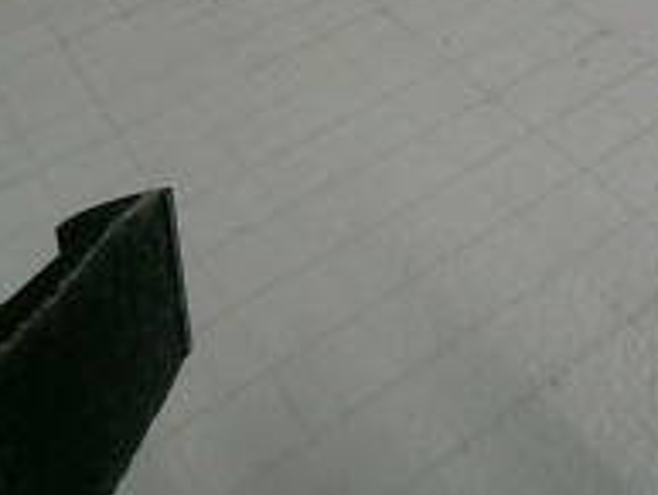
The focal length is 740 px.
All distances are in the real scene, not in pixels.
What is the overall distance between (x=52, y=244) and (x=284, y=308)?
6.8 cm

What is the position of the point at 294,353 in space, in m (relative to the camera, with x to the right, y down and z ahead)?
(-0.007, 0.024, 0.172)

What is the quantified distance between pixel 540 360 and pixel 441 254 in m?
0.037

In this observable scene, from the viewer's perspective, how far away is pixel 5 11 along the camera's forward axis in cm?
28.1

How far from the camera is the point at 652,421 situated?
146 mm

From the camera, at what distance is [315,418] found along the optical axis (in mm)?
161

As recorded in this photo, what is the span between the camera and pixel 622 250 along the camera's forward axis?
0.565ft

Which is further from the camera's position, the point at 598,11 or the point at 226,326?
the point at 598,11

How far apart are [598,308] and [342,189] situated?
0.074 m

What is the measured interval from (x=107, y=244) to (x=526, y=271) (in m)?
0.116

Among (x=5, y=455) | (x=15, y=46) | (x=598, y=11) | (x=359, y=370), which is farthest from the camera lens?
(x=15, y=46)

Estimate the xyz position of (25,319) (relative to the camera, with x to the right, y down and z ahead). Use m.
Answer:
(-0.027, 0.006, 0.070)

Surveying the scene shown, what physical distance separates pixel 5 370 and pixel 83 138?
17.5cm

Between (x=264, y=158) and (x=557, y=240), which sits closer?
(x=557, y=240)

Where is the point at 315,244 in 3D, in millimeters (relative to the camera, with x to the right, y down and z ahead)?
(-3, -1, 190)

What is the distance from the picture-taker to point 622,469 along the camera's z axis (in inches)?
5.59

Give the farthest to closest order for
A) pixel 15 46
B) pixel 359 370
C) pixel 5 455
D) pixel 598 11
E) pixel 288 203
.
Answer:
pixel 15 46 → pixel 598 11 → pixel 288 203 → pixel 359 370 → pixel 5 455

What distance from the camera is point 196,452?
161 mm

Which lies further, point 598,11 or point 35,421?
point 598,11

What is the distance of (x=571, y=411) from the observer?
0.151 m

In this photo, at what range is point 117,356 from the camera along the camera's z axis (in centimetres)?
8.5

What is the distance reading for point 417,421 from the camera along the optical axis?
0.156 metres

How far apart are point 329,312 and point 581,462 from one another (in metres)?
0.065
